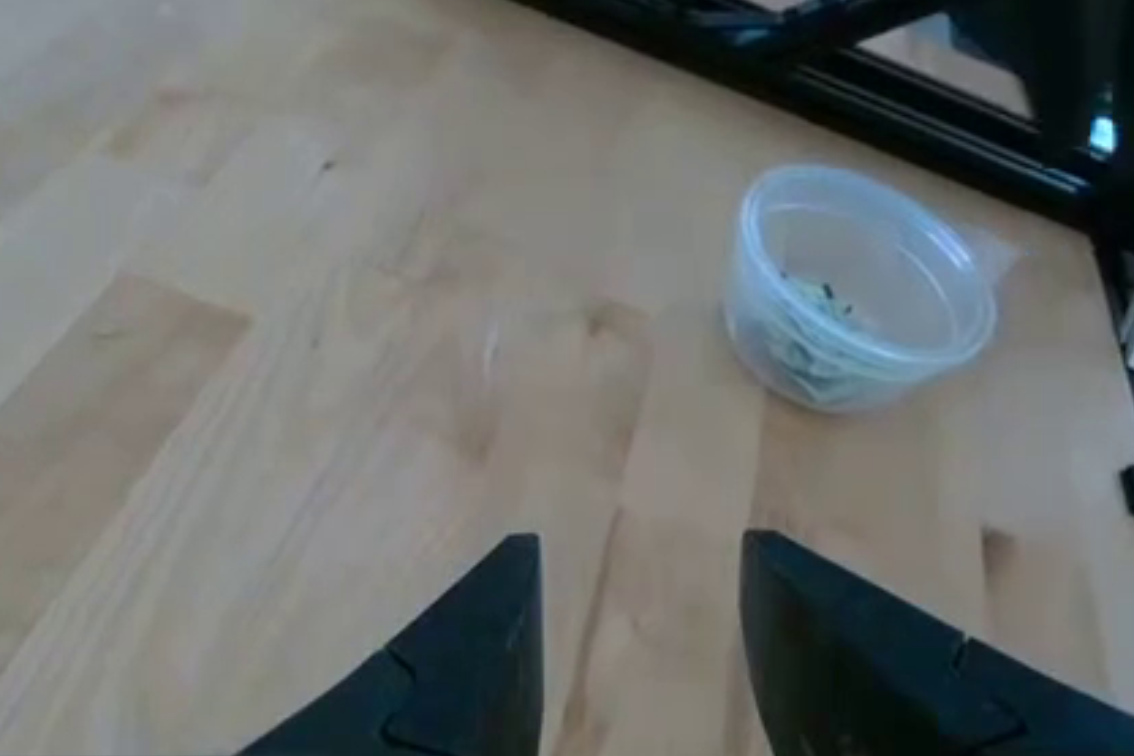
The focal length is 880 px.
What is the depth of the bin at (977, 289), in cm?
32.7
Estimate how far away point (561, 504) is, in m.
0.293
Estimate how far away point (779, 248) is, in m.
0.364
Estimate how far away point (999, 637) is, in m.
0.307
